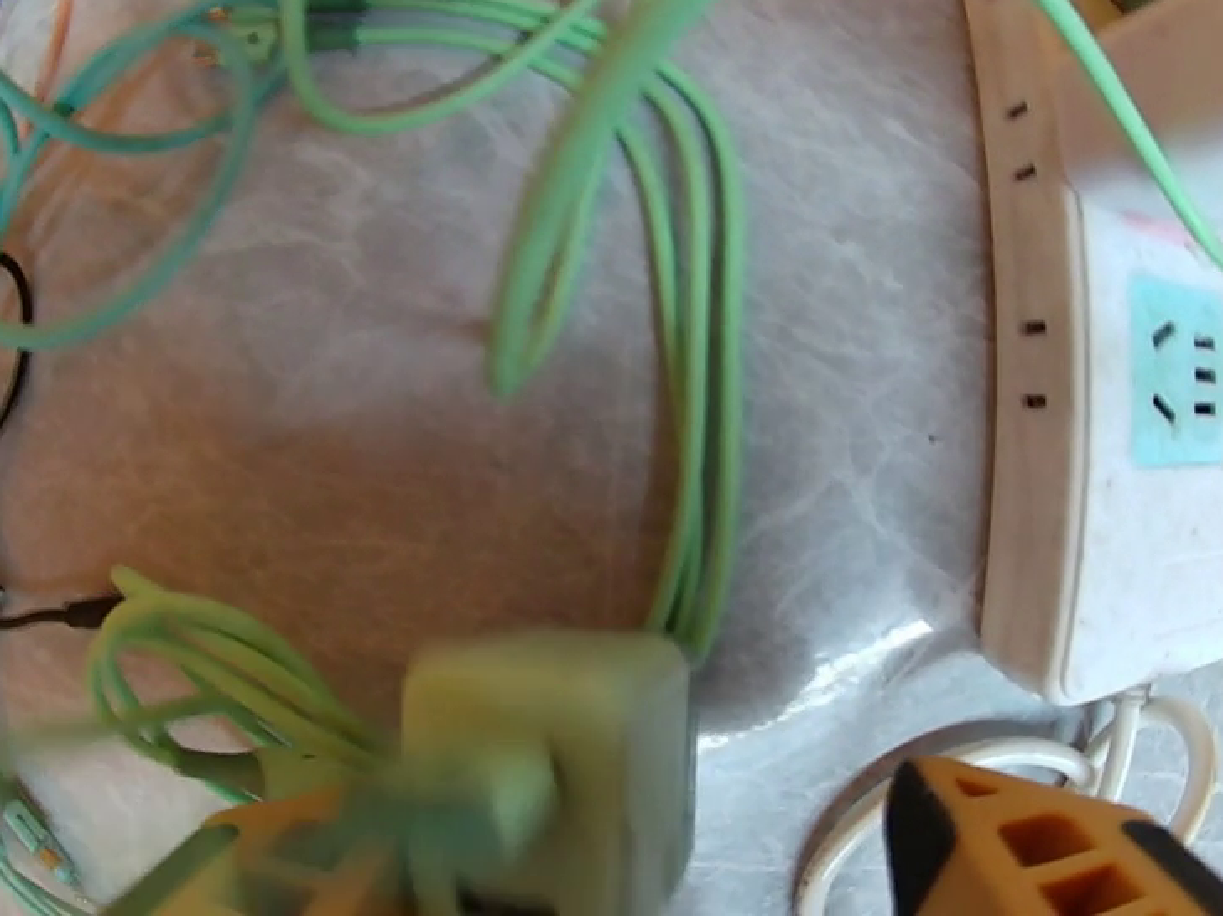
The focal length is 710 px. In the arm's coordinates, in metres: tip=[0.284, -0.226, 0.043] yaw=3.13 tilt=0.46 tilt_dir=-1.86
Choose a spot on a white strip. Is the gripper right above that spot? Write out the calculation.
White strip: pixel (1148, 569)
Going straight down, the gripper lands at: (653, 693)
Gap right in the image ≈ 0.086 m
Gap up in the image ≈ 0.023 m
Image right, in the arm's axes = (cos(yaw), sin(yaw)) = (cos(3.13), sin(3.13)) = (-1.000, 0.012)
Image up, in the arm's axes = (-sin(yaw), cos(yaw)) = (-0.012, -1.000)
Move = gap right × image right + gap up × image up = 0.086 × (-1.000, 0.012) + 0.023 × (-0.012, -1.000) = (-0.086, -0.022) m
Target = tip + move = (0.284, -0.226) + (-0.086, -0.022) = (0.198, -0.248) m
Distance to move = √((-0.086)² + (-0.022)²) = 0.089 m
Lined up (within 0.02 m)? 0.089 ≥ 0.02, so no
